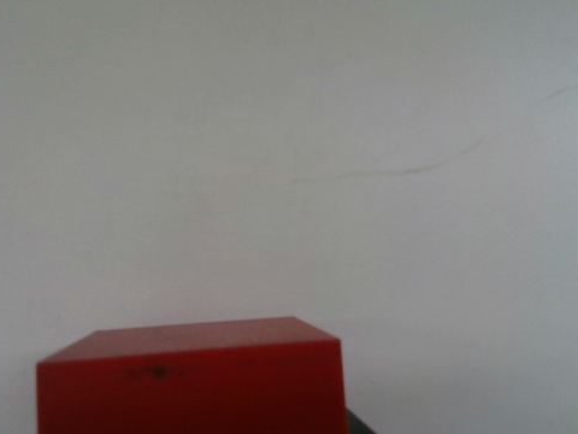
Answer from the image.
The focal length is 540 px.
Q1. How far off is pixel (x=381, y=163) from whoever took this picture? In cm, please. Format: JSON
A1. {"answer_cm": 15.5}

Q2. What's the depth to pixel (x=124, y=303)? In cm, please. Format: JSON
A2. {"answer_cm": 15.5}

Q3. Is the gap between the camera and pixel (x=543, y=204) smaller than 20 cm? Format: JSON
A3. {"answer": true}

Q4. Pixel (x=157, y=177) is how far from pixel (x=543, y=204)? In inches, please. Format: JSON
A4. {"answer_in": 4.3}

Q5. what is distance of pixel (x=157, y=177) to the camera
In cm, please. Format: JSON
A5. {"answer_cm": 15.3}

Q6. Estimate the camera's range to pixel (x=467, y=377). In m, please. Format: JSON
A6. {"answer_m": 0.158}

